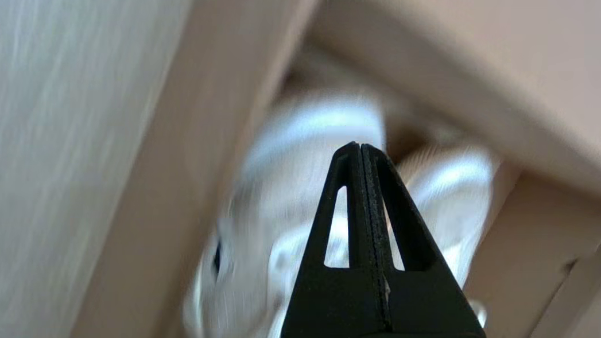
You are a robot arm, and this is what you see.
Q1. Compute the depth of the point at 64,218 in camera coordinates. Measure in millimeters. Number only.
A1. 191

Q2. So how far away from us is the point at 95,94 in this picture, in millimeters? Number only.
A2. 177

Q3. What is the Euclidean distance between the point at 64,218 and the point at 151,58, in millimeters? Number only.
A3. 89

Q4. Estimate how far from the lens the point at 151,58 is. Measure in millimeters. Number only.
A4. 182

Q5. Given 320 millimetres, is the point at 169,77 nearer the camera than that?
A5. Yep.

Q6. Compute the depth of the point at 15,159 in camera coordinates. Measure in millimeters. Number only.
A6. 173

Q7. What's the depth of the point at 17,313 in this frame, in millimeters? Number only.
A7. 196

